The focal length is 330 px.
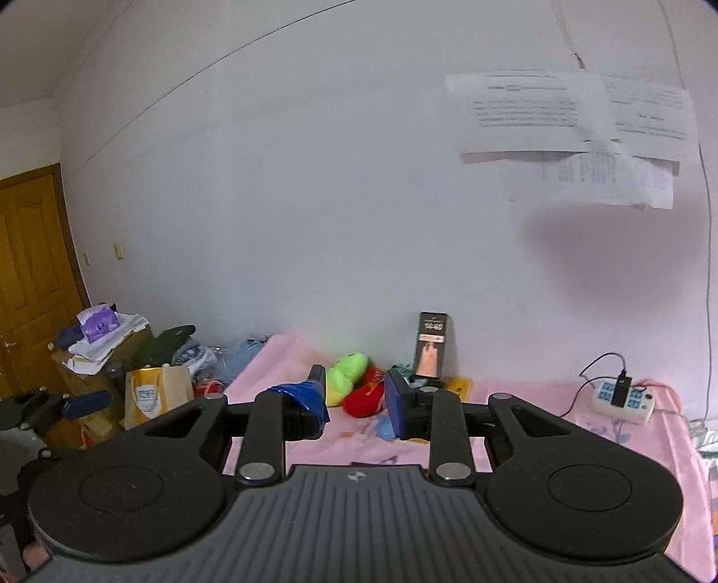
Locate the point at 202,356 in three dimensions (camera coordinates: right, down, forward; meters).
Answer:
(-0.499, 0.203, 0.974)

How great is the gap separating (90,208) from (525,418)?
213.6 centimetres

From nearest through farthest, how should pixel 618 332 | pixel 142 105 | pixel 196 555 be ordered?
1. pixel 196 555
2. pixel 618 332
3. pixel 142 105

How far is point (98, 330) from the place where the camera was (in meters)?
0.929

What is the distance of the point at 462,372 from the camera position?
82.9 centimetres

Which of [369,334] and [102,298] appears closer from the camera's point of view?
[369,334]

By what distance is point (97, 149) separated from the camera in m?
1.221

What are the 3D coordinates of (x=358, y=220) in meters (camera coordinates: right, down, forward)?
(-0.001, -0.174, 0.801)

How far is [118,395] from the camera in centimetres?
83.7

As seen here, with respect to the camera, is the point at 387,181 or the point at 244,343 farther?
the point at 244,343

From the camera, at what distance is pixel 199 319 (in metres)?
1.218

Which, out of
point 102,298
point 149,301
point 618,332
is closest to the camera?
point 618,332

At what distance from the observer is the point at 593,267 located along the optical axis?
0.601m

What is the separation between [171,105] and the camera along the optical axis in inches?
36.17

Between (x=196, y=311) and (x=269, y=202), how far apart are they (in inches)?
23.57

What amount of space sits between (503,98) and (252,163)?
2.373 feet

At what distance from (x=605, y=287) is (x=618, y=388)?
226mm

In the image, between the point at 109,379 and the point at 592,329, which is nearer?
the point at 592,329

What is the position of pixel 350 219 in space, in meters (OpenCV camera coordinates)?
(-0.022, -0.180, 0.809)

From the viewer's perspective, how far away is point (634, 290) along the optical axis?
1.862 feet

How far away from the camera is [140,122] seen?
39.89 inches

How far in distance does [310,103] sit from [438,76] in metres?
0.323

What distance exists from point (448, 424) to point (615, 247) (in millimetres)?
731
